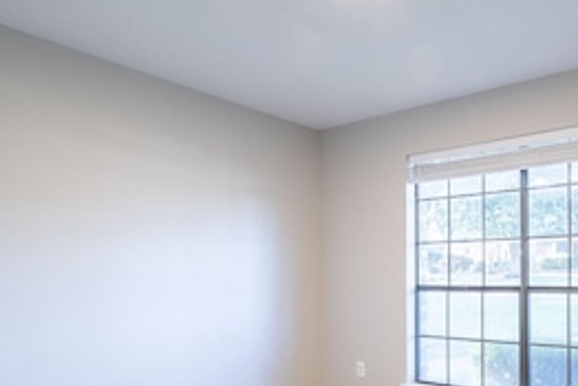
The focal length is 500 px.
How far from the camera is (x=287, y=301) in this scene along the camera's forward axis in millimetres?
4137

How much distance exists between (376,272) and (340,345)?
2.43 ft

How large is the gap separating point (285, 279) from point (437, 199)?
1.40m

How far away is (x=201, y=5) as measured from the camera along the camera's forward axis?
8.99 feet

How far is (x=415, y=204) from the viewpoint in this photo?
391 cm

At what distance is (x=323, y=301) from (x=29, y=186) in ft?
7.48

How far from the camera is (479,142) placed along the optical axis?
11.3 ft

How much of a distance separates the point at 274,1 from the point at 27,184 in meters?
1.63

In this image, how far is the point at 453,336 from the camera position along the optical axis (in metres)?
3.57

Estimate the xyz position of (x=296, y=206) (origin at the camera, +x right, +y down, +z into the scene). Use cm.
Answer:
(14, 15, 432)

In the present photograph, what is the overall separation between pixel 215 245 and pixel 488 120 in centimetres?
214

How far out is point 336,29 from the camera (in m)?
2.82

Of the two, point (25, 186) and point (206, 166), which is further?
point (206, 166)

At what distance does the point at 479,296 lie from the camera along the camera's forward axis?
345cm

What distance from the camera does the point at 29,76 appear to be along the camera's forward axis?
321cm

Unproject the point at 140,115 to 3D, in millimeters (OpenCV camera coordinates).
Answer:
(-840, -431, 3569)

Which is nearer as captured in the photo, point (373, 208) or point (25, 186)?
point (25, 186)

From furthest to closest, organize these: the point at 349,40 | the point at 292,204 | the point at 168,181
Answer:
the point at 292,204, the point at 168,181, the point at 349,40

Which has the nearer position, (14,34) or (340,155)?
(14,34)

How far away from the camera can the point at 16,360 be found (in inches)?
114

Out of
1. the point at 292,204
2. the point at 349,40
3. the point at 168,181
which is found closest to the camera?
the point at 349,40

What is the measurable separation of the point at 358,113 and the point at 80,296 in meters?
2.34

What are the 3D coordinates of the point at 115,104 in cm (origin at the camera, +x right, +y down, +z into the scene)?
(-95, -48, 348)
